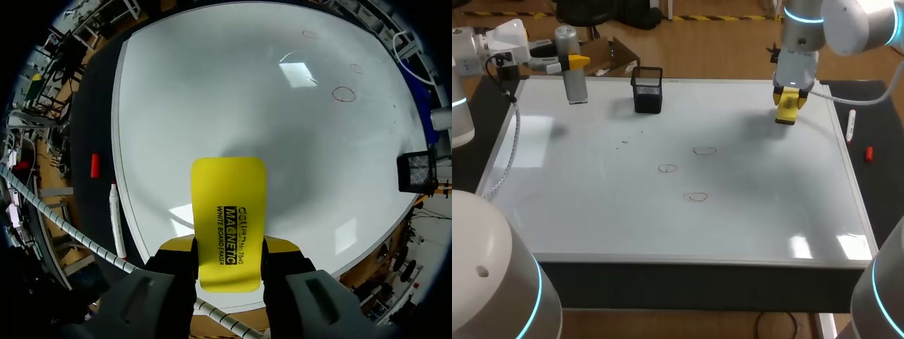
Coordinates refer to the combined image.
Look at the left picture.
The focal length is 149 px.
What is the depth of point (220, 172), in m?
0.088
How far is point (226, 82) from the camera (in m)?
0.162
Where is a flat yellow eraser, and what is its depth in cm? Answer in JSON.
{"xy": [228, 205], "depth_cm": 8.7}
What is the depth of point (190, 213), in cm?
16.0
